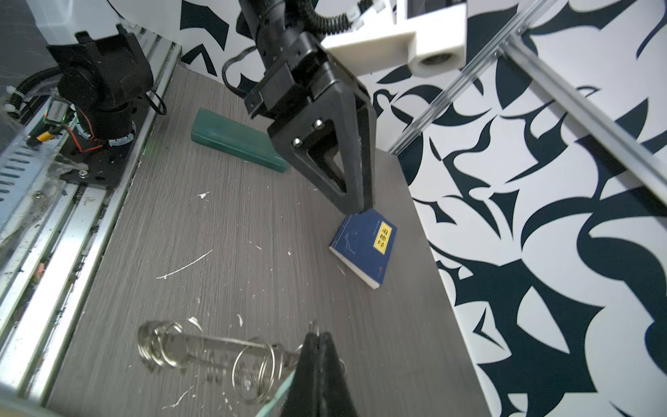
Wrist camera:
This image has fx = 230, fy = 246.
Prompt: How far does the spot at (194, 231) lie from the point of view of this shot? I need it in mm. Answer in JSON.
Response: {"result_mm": 369}

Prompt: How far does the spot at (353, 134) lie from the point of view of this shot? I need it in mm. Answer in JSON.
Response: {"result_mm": 156}

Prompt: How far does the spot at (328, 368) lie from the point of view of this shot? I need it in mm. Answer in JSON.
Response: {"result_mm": 74}

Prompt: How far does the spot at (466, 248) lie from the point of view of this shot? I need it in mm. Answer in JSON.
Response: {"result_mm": 627}

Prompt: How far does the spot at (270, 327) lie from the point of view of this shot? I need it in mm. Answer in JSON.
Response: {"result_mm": 355}

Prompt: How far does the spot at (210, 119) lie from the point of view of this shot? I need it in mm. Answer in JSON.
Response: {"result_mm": 465}

